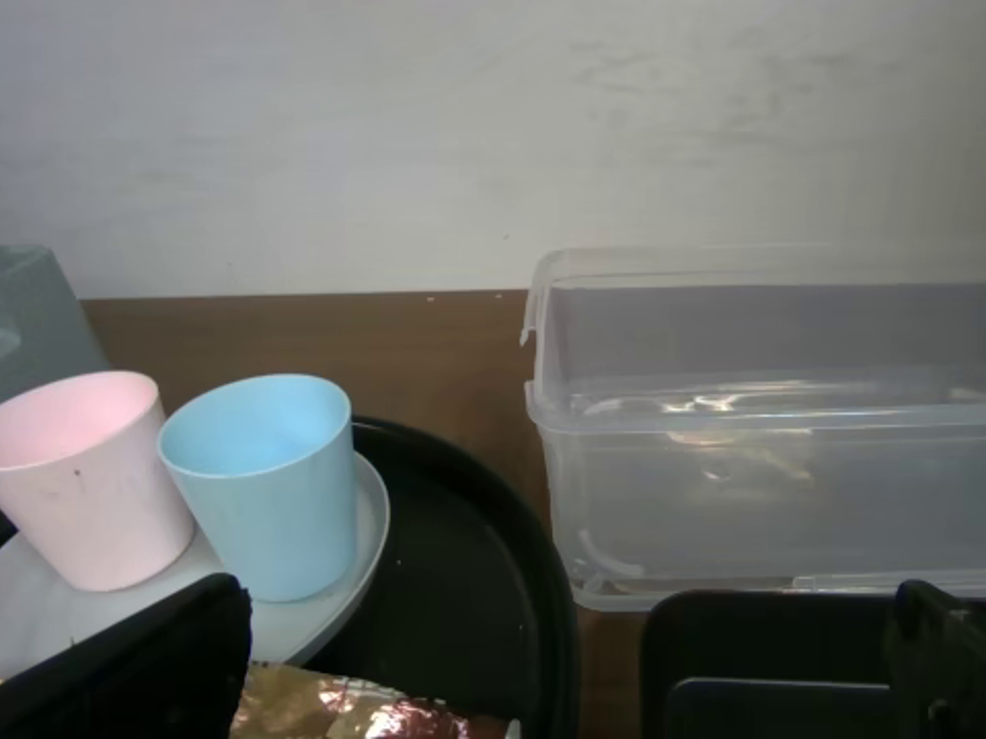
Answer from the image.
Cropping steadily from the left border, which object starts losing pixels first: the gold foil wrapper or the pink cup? The pink cup.
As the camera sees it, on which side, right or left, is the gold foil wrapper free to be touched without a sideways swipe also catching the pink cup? Right.
